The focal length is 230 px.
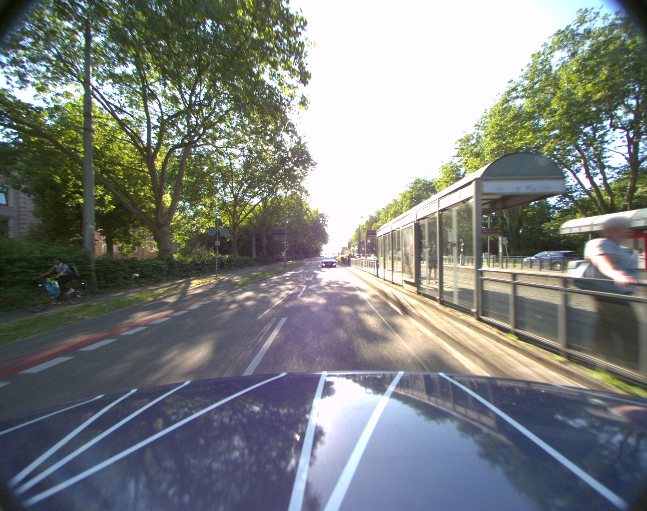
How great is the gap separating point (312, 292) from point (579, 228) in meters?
13.6

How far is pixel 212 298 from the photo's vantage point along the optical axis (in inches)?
374

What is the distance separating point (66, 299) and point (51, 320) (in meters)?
1.28

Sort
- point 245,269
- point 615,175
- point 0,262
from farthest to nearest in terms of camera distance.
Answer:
point 615,175 > point 245,269 > point 0,262

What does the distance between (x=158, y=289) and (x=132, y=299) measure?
9.05 feet

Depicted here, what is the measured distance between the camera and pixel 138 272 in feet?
37.4

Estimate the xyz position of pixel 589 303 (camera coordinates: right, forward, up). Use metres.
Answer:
(2.75, 2.36, -0.47)

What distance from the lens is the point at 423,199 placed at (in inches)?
1999

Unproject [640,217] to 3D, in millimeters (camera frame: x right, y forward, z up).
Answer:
(12788, 9213, 1620)

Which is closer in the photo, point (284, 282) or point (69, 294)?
point (69, 294)

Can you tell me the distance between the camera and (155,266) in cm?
1265

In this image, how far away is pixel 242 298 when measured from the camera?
930 centimetres

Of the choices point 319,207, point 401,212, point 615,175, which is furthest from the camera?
point 319,207

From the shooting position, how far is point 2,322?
5.98 meters

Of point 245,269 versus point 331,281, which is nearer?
point 331,281

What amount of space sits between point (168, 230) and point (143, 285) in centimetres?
401

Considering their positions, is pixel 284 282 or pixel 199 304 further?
pixel 284 282

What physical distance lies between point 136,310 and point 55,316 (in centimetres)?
203

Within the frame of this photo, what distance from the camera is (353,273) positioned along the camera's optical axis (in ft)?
58.1

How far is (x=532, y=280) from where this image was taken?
42.0 ft

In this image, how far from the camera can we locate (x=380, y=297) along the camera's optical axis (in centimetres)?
849

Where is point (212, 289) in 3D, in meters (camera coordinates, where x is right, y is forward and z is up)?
(-5.72, 11.56, -1.57)

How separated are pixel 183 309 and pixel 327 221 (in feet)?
168
